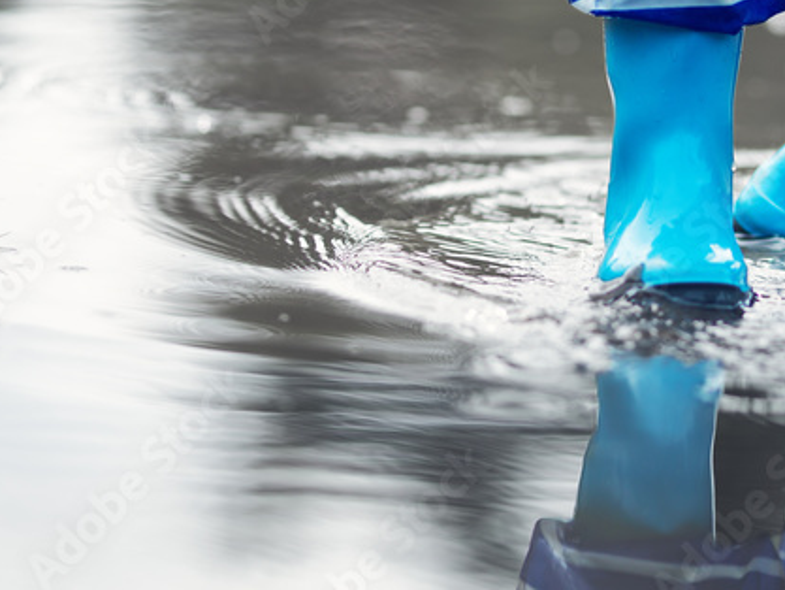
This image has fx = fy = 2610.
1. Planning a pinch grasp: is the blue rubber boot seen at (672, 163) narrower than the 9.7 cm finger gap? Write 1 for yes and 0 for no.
1
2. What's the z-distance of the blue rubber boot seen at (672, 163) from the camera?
1.439 m
